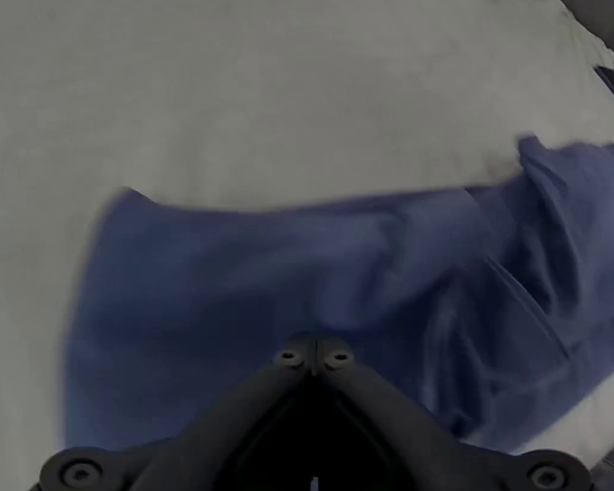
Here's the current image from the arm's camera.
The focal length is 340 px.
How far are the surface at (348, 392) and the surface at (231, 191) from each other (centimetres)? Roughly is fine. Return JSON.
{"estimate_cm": 15}
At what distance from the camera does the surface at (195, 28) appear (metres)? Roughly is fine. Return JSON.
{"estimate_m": 0.29}
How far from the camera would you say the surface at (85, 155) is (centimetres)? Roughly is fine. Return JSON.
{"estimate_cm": 19}
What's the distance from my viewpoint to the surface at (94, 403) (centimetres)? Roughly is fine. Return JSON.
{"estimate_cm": 12}
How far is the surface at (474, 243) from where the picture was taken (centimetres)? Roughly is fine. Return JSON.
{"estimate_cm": 17}
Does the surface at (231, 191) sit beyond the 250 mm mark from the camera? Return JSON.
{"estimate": false}
